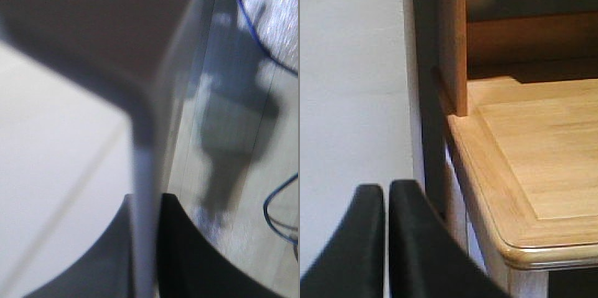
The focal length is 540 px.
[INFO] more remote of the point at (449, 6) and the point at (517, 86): The point at (517, 86)
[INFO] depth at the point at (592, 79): 0.871 m
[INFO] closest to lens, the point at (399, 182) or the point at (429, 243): The point at (429, 243)
